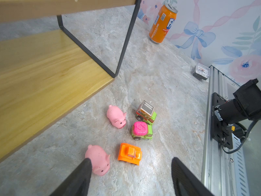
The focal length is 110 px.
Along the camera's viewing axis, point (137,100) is 29.1cm out.
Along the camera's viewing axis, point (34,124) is 17.9cm out.
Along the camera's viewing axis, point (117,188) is 18.3cm out.
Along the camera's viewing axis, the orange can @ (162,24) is 40.9cm out.
